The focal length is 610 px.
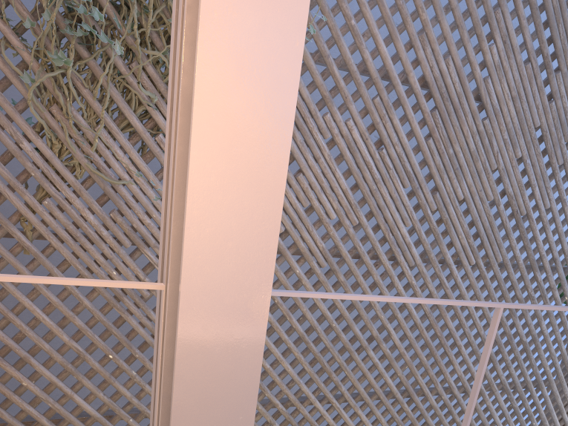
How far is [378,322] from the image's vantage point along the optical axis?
15.3 feet

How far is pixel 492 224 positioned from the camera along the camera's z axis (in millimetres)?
3423

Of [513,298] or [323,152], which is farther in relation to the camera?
[513,298]

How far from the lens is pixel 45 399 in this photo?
2.40 metres

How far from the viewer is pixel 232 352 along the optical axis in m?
0.99

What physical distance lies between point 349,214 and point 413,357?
0.98 meters

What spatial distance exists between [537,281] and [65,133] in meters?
2.71

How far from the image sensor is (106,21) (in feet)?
7.93

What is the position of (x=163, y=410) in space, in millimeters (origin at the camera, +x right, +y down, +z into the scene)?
(-214, 334, 1037)

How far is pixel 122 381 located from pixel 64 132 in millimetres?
2110

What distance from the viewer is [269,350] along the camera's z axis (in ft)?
9.67

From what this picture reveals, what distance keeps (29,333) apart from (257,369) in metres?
1.65

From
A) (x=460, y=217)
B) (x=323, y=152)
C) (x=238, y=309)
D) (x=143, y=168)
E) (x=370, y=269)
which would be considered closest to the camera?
(x=238, y=309)

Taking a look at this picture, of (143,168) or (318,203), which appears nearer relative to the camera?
(143,168)

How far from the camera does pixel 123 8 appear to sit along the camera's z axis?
2387 mm

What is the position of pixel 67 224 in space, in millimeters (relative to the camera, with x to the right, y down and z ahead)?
(-801, 46, 2380)

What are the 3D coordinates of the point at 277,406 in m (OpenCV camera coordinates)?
(-0.03, 0.93, 2.94)

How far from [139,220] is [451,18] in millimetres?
2793

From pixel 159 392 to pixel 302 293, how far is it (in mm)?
316

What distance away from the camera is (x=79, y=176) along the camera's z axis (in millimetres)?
2419

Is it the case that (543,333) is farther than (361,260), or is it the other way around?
(543,333)

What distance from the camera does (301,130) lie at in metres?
2.81

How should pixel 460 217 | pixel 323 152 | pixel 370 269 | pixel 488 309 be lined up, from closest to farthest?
pixel 323 152
pixel 370 269
pixel 460 217
pixel 488 309
